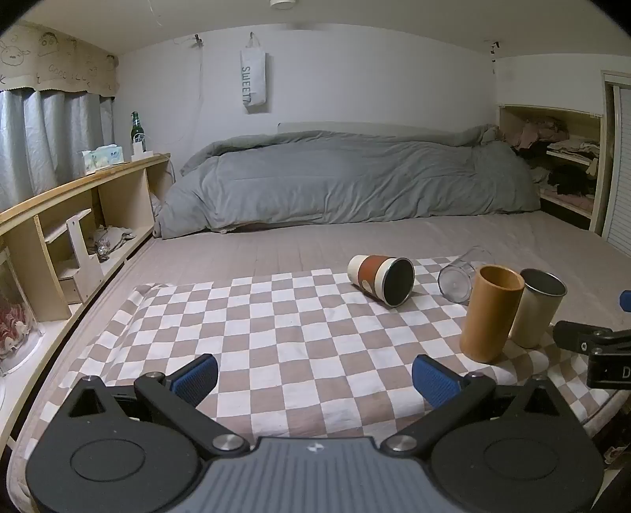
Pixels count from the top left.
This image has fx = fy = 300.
**what is distance between the spot at pixel column 150, row 319 and the spot at pixel column 447, row 268
[centimeters] A rough figure will do.**
Best guess: 53 cm.

**what is distance between the spot at pixel column 99, row 358 and the spot at pixel column 361, row 116
[centimeters] A rough figure will do.**
Best guess: 150 cm.

**what is distance between the spot at pixel column 188, row 291 and the spot at pixel column 368, row 97
[centimeters] A rough figure will do.**
Best guess: 134 cm.

**Which of the spot at pixel column 447, row 268 and the spot at pixel column 99, row 200 is the camera farther from?**
The spot at pixel column 99, row 200 is the more distant one.

**How much extra distance from the camera does the spot at pixel column 361, row 116 have compared with the spot at pixel column 188, row 291, in centimeters? A rough figure will do.**
The spot at pixel column 361, row 116 is 78 cm farther back.

